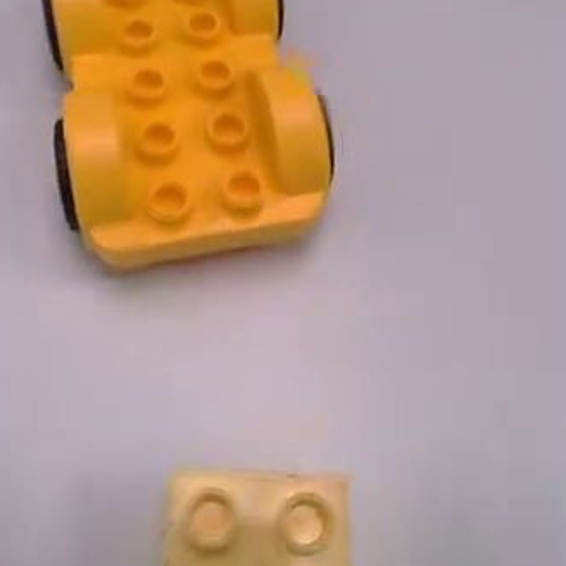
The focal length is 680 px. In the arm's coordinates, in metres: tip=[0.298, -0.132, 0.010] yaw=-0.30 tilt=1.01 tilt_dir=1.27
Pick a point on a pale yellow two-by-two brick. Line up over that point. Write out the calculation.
Pale yellow two-by-two brick: pixel (256, 535)
Going straight down, the gripper lands at: (250, 463)
Offset right in the image ≈ 0.001 m
Offset up in the image ≈ -0.011 m
Image right, in the arm's axes = (cos(yaw), sin(yaw)) = (cos(-0.30), sin(-0.30)) = (0.955, -0.296)
Image up, in the arm's axes = (-sin(yaw), cos(yaw)) = (0.296, 0.955)
Move = offset right * image right + offset up * image up = 0.001 * (0.955, -0.296) + (-0.011) * (0.296, 0.955) = (-0.002, -0.011) m
Target = tip + move = (0.298, -0.132) + (-0.002, -0.011) = (0.296, -0.143) m
Length of the move = sqrt((-0.002)^2 + (-0.011)^2) = 0.011 m
Lined up to begin with (within 0.02 m)? 0.011 < 0.02, so yes
